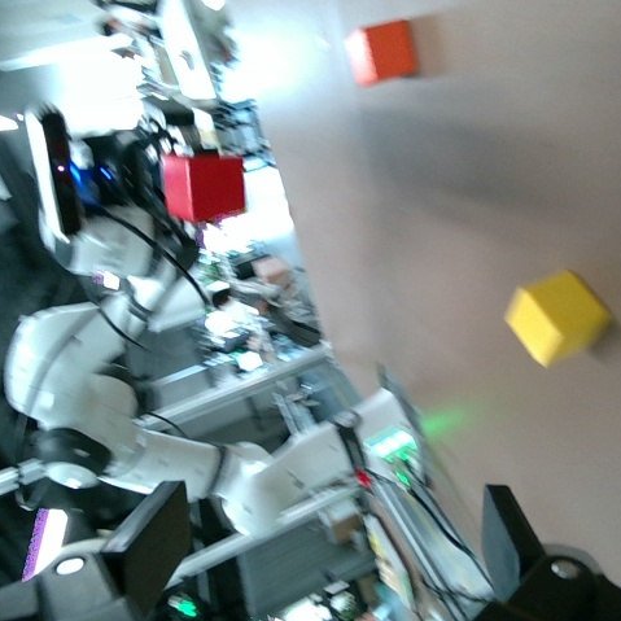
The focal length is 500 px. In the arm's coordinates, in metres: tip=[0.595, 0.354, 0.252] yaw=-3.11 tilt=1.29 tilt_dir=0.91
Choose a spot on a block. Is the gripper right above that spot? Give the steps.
Block: pixel (556, 316)
Going straight down, the gripper lands: right of the picture
Error right in the picture ~ -0.089 m
Error up in the picture ~ -0.136 m
Picture right, in the arm's axes = (cos(yaw), sin(yaw)) = (cos(-3.11), sin(-3.11)) = (-1.000, -0.032)
Picture up, in the arm's axes = (-sin(yaw), cos(yaw)) = (0.032, -1.000)
Move = error right * picture right + error up * picture up = -0.089 * (-1.000, -0.032) + (-0.136) * (0.032, -1.000) = (0.085, 0.139) m
Target = tip + move = (0.595, 0.354) + (0.085, 0.139) = (0.680, 0.493) m
Distance to move = sqrt(0.085**2 + 0.139**2) = 0.163 m
Lined up (within 0.02 m)? 0.163 >= 0.02, so no
